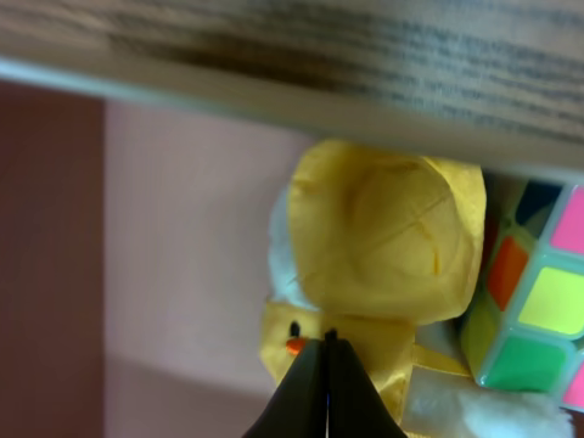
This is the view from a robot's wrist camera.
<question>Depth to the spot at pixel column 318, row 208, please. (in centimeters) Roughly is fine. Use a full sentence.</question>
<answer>The estimated depth of the spot at pixel column 318, row 208 from the camera is 10 cm.</answer>
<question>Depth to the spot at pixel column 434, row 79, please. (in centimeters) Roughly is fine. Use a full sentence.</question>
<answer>The estimated depth of the spot at pixel column 434, row 79 from the camera is 12 cm.</answer>
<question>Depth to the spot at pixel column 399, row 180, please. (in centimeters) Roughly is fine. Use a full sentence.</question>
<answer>The estimated depth of the spot at pixel column 399, row 180 from the camera is 9 cm.</answer>
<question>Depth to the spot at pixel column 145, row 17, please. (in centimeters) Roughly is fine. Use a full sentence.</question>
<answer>The estimated depth of the spot at pixel column 145, row 17 from the camera is 13 cm.</answer>
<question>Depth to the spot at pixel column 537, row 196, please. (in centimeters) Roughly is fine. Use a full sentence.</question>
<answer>The estimated depth of the spot at pixel column 537, row 196 from the camera is 8 cm.</answer>
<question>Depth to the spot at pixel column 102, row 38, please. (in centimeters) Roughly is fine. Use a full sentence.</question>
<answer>The estimated depth of the spot at pixel column 102, row 38 from the camera is 14 cm.</answer>
